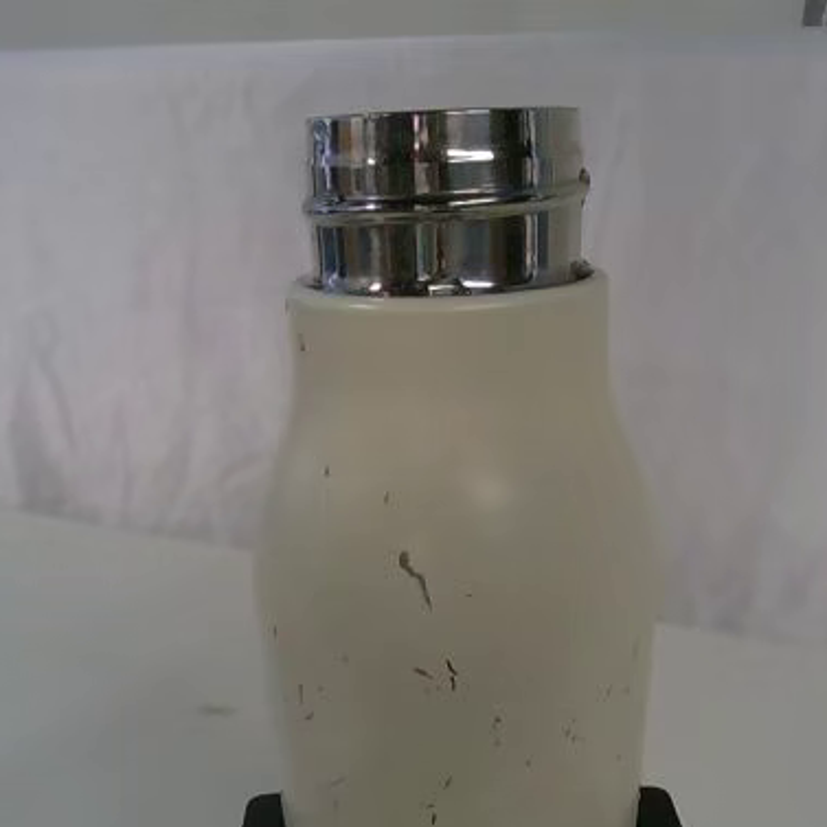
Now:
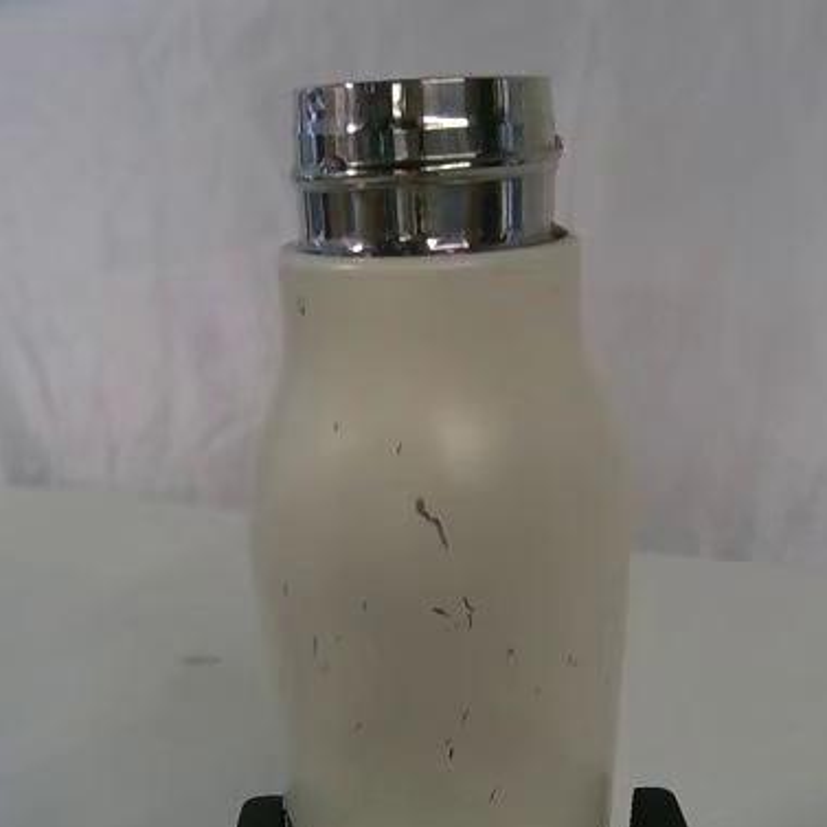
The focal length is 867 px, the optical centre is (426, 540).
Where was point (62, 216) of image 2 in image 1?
[95, 255]
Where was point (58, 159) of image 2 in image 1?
[95, 201]
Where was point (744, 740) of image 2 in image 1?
[734, 825]
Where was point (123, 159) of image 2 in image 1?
[159, 206]
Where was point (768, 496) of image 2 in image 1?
[767, 572]
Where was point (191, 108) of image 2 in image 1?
[229, 164]
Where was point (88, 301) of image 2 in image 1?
[115, 338]
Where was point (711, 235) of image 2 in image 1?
[725, 322]
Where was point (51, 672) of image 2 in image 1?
[69, 715]
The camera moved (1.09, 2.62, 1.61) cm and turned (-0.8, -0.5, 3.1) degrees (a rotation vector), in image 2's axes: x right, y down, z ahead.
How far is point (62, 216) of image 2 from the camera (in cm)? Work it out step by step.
In image 1: (95, 255)
Lens distortion: small
With the camera's turn undone = (95, 255) rotated by (0.8, 0.5, -3.1) degrees = (87, 261)
Parallax in y = 261 - 216 = 45 px
Pixels from centre = 261 - 540 = -279 px
Depth = (focal length * move down - pixels from centre * move ahead) / parallax = (867 * 2.62 - (-279) * 1.61) / 45 = (2271.54 - (-449.19)) / 45 = 2720.73 / 45 = 60.5 cm
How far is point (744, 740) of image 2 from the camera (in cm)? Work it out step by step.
In image 1: (734, 825)
Lens distortion: small
With the camera's turn undone = (734, 825) rotated by (0.8, 0.5, -3.1) degrees = (756, 795)
Parallax in y = 795 - 740 = 55 px
Pixels from centre = 795 - 540 = 255 px
Depth = (focal length * move down - pixels from centre * move ahead) / parallax = (867 * 2.62 - 255 * 1.61) / 55 = (2271.54 - 410.55) / 55 = 1860.99 / 55 = 33.8 cm
